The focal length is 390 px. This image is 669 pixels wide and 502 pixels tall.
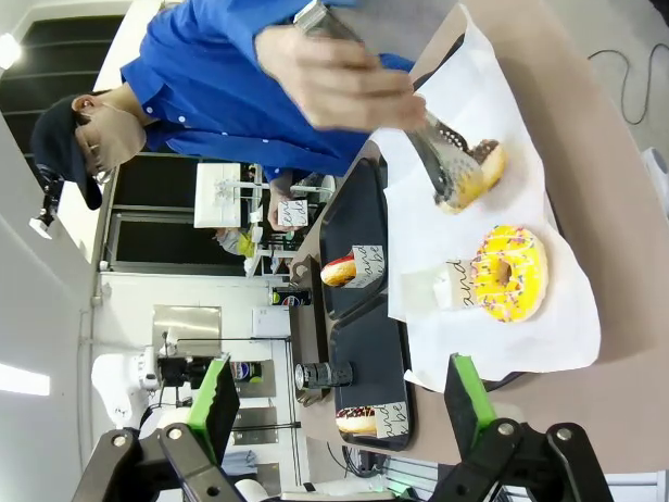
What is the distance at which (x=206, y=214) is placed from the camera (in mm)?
2236

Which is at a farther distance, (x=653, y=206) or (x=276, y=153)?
(x=276, y=153)

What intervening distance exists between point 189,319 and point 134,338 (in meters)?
0.457

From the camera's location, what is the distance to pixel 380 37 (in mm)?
2385

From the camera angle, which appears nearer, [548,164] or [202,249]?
[548,164]

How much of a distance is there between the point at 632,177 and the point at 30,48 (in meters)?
4.906

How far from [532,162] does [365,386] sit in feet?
1.775

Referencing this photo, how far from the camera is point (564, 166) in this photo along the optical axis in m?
0.323

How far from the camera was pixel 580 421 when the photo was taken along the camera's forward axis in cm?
28.3

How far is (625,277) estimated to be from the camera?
259 mm

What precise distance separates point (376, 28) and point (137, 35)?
2608 millimetres

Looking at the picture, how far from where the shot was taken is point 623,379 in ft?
0.812

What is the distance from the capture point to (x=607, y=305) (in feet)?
0.896

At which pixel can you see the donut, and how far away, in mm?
(475,175), 347 mm

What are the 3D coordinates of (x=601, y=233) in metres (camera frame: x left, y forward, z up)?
(-0.228, 0.283, 0.016)

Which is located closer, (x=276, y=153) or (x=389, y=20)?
(x=276, y=153)

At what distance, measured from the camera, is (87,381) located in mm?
2233

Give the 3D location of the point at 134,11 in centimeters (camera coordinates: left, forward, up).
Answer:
(220.2, 337.4, 265.4)
